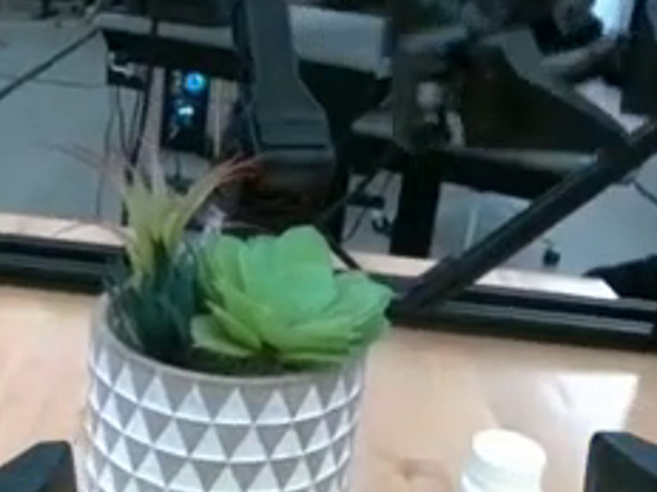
Operator: is pixel column 547, row 408 closer than 29 centimetres to the camera
[a] No [b] Yes
Robot: a
Operator: What's the range from the camera to pixel column 109, row 345?
[a] 39.6 centimetres [b] 19.3 centimetres
Robot: a
Operator: How far back from the lens is pixel column 285, row 66?
[a] 33.7 centimetres [b] 71.1 centimetres
Robot: b
Operator: Which lies at a shorter distance from the camera: pixel column 308, row 428 or pixel column 21, row 294?
[a] pixel column 308, row 428 [b] pixel column 21, row 294
Robot: a
Operator: Tell me how far it is between pixel column 447, row 351 and pixel column 246, row 132.
[a] 24.0 centimetres [b] 110.9 centimetres [c] 238.6 centimetres [d] 51.6 centimetres
Robot: a
Operator: Depth reading at pixel column 447, row 351?
[a] 75.0 centimetres [b] 161.4 centimetres [c] 347.5 centimetres [d] 748.1 centimetres
Robot: a
